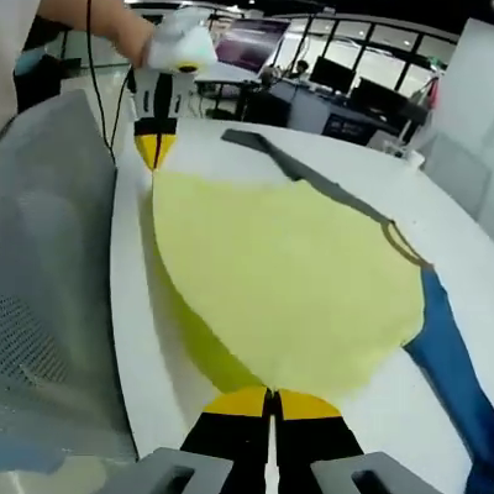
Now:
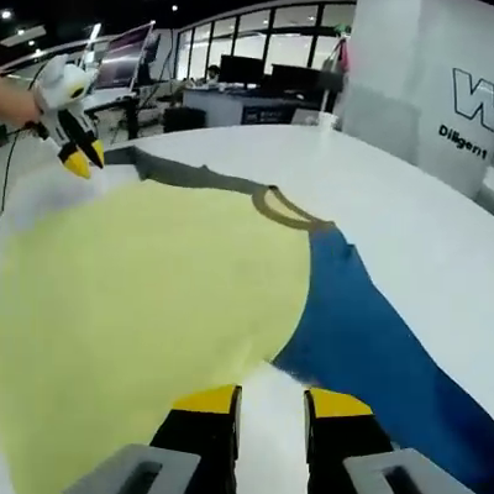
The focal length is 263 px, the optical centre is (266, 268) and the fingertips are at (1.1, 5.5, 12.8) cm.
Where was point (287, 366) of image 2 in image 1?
[411, 357]
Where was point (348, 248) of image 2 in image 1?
[442, 292]
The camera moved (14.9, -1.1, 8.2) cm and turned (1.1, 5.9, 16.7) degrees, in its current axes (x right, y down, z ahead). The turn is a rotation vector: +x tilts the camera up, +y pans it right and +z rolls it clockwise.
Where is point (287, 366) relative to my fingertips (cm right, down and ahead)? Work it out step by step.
In image 1: (411, 357)
Lens distortion: too large to triangulate
Depth by eye ≈ 19.1 cm
Right of the camera ≈ 1.6 cm
Down from the camera ≈ 7.5 cm
From the fingertips = (right, down, depth) − fingertips = (1.6, 7.5, 19.1) − (1.1, 5.5, 12.8) = (0.5, 2.0, 6.3) cm
If I closed now, would that point be between the fingertips? no
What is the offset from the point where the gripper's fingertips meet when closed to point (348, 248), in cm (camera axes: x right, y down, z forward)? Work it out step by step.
In image 1: (442, 292)
Lens distortion: too large to triangulate
Depth by eye ≈ 31.0 cm
Right of the camera ≈ 10.1 cm
Down from the camera ≈ -2.4 cm
From the fingertips = (right, down, depth) − fingertips = (10.1, -2.4, 31.0) − (1.1, 5.5, 12.8) = (9.0, -7.9, 18.2) cm
If I closed now, would that point be between the fingertips? no
